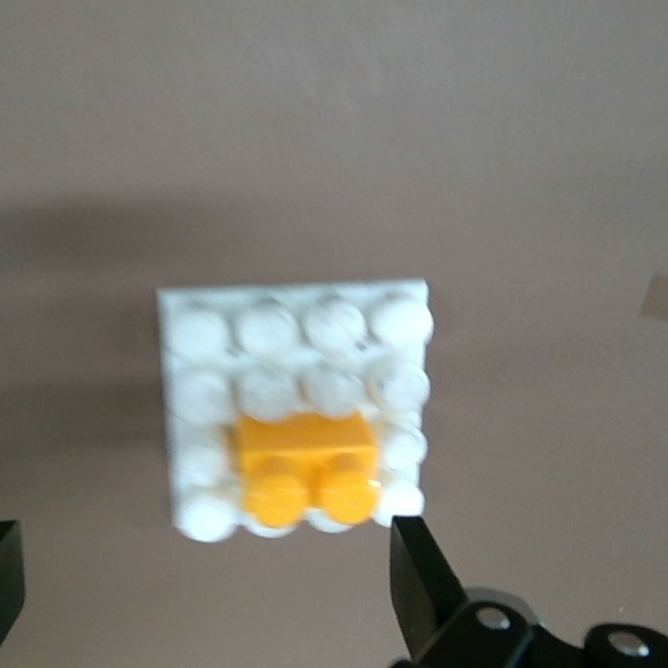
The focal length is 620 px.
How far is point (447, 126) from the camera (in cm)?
28.5
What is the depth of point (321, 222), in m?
0.29
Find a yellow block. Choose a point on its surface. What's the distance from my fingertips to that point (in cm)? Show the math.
Where the fingertips would meet: pixel (210, 529), depth ≈ 16.4 cm
Yellow block: pixel (310, 460), depth ≈ 27.1 cm
Forward = object depth - fingertip depth = 27.1 - 16.4 = 10.7 cm
Right of the fingertips ≈ 3.7 cm
Down from the fingertips ≈ 1.0 cm
Total distance = sqrt(forward^2 + right^2 + down^2) = sqrt(10.7^2 + 3.7^2 + 1.0^2) = 11.4 cm
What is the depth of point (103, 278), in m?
0.29
